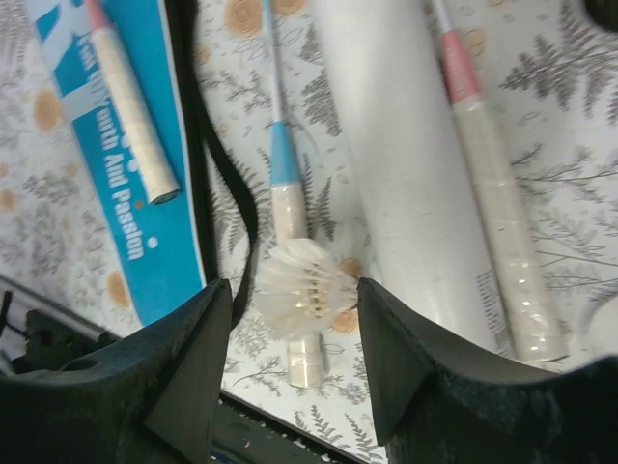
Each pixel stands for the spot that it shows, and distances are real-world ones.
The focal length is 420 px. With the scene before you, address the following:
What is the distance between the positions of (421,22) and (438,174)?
0.087 metres

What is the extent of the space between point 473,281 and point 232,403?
0.881ft

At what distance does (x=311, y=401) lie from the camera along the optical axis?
13.98 inches

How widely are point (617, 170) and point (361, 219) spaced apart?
0.158 metres

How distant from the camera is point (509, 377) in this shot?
0.065 meters

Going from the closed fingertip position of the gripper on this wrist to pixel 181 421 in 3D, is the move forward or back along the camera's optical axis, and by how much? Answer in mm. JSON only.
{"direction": "back", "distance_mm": 65}

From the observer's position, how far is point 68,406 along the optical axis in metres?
0.045

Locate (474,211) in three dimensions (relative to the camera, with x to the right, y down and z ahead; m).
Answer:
(0.094, -0.012, 0.240)

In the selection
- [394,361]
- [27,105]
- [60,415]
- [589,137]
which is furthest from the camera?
[27,105]

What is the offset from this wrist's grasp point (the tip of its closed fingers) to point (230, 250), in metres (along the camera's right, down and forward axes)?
(-0.065, -0.003, 0.223)

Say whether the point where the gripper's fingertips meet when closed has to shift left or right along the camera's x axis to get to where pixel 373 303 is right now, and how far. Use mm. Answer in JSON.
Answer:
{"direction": "right", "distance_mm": 24}

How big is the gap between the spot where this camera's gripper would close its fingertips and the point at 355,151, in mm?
131

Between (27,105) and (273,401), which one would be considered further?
(27,105)

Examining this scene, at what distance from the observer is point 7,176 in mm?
512

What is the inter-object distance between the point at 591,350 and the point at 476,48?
0.202 meters

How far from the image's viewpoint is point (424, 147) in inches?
9.12

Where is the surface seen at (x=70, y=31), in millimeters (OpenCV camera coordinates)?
(-240, -201, 409)

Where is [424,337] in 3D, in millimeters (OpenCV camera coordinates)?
(25, 23, 92)

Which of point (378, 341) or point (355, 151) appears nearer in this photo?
point (378, 341)

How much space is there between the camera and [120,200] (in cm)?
40.3

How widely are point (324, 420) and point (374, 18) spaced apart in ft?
0.993

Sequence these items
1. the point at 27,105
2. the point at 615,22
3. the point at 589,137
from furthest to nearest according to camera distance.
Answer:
1. the point at 27,105
2. the point at 589,137
3. the point at 615,22

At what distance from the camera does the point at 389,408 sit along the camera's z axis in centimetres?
10.0

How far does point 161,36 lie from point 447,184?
0.280m

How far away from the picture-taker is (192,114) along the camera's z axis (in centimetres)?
36.1

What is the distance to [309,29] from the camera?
1.030ft

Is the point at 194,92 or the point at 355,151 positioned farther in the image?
the point at 194,92
